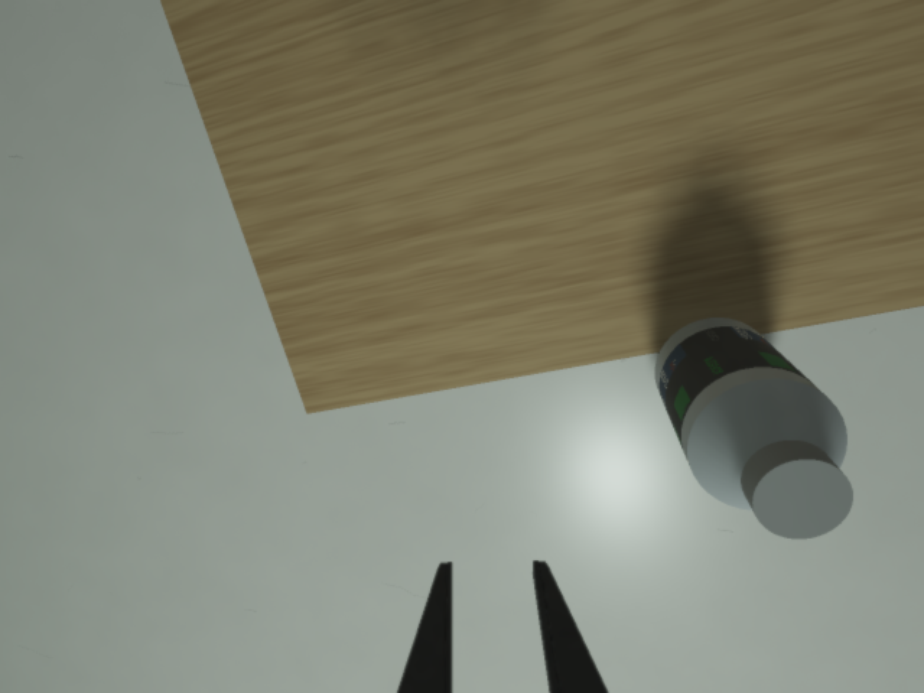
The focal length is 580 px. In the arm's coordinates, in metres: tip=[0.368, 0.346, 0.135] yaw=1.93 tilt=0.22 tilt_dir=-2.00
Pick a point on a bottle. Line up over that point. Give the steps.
Bottle: at (755, 428)
Going straight down, the gripper lands at: (525, 347)
Offset right in the picture ≈ 0.085 m
Offset up in the picture ≈ 0.007 m (measured parallel to the ground, though from here the point appears below the landing spot)
Picture right, in the arm's axes = (cos(yaw), sin(yaw)) = (cos(1.93), sin(1.93)) = (-0.352, 0.936)
Picture up, in the arm's axes = (-sin(yaw), cos(yaw)) = (-0.936, -0.352)
Move = offset right · picture right + offset up · picture up = 0.085 · (-0.352, 0.936) + 0.007 · (-0.936, -0.352) = (-0.036, 0.077) m
New position = tip + move = (0.368, 0.346) + (-0.036, 0.077) = (0.332, 0.423) m
Length of the move = √((-0.036)² + 0.077²) = 0.085 m
Lined up before the move (within 0.02 m)? 0.085 ≥ 0.02, so no
